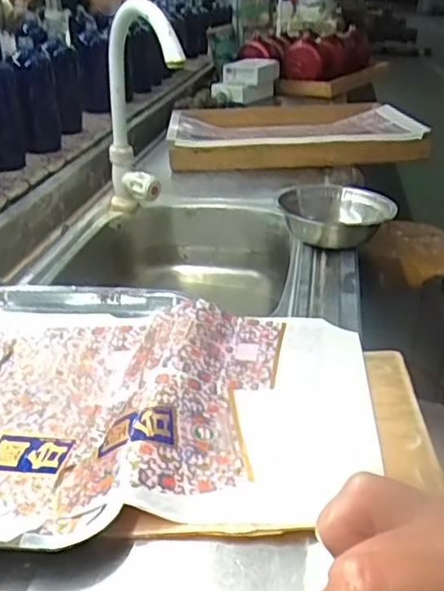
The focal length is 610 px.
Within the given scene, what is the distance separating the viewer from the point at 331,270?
0.767 m

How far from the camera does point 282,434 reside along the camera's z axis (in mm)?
471

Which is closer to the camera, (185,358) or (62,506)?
(62,506)

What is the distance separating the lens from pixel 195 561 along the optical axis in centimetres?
38.7

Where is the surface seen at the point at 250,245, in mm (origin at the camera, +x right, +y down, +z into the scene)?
(50, -83, 1060)

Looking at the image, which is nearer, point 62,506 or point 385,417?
point 62,506

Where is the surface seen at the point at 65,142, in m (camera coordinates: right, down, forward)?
(-0.320, -0.311, 1.336)

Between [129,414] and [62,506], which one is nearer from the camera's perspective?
[62,506]

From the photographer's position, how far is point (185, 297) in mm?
648

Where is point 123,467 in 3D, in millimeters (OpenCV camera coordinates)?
(-69, 120, 423)

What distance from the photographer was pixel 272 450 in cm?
45.6

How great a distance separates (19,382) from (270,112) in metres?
1.216

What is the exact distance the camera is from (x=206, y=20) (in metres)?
2.575

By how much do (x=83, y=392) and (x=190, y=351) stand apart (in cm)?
10.1

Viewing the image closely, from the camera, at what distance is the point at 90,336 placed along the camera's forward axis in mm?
629

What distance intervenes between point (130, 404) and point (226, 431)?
0.269 feet

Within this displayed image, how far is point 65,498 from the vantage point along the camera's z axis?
1.384 feet

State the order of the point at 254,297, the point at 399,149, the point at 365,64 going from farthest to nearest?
the point at 365,64 → the point at 399,149 → the point at 254,297

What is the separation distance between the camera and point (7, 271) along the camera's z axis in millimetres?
878

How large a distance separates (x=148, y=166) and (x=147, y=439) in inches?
33.13

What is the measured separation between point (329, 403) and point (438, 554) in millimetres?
357

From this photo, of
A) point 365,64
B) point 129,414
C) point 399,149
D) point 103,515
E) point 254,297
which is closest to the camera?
point 103,515

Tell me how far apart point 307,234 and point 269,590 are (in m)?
0.522
